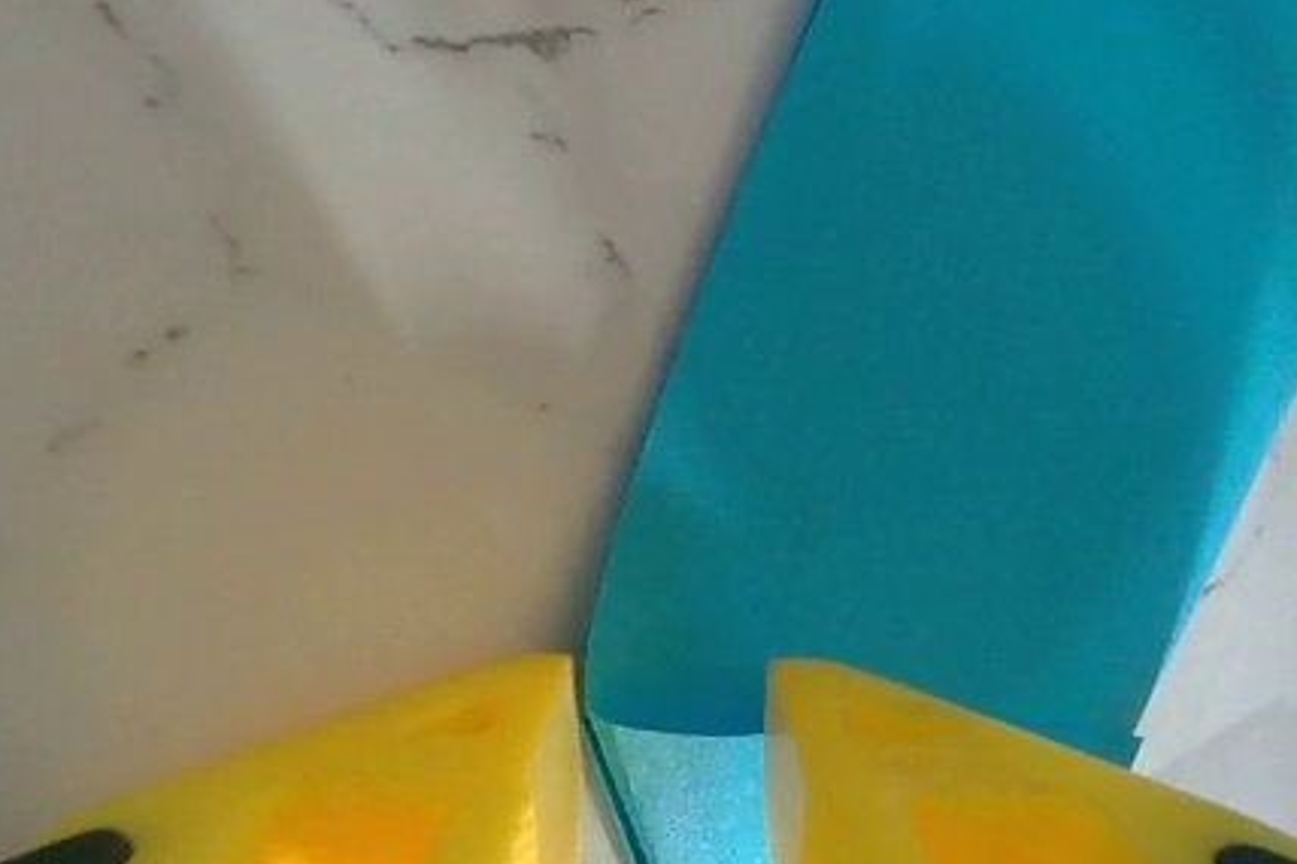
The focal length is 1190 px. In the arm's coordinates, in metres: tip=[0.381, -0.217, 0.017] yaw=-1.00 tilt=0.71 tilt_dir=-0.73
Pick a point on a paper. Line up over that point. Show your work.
Paper: at (1062, 234)
Where the gripper would land: (645, 696)
Gap right in the picture ≈ 0.050 m
Gap up in the picture ≈ 0.032 m
Picture right, in the arm's axes = (cos(yaw), sin(yaw)) = (cos(-1.00), sin(-1.00)) = (0.540, -0.841)
Picture up, in the arm's axes = (-sin(yaw), cos(yaw)) = (0.841, 0.540)
Move = gap right × picture right + gap up × picture up = 0.050 × (0.540, -0.841) + 0.032 × (0.841, 0.540) = (0.054, -0.025) m
Goal = tip + move = (0.381, -0.217) + (0.054, -0.025) = (0.435, -0.242) m
Distance to move = √(0.054² + (-0.025)²) = 0.060 m
Lined up before moving (within 0.02 m)? 0.060 ≥ 0.02, so no
